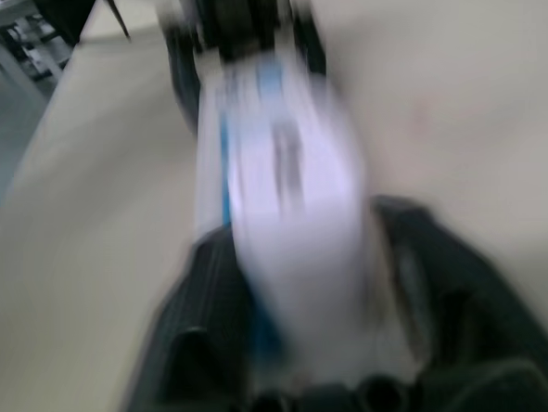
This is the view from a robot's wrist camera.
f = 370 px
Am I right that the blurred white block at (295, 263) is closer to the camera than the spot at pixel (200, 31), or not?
Yes.
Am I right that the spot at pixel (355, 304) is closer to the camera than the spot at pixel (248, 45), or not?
Yes.
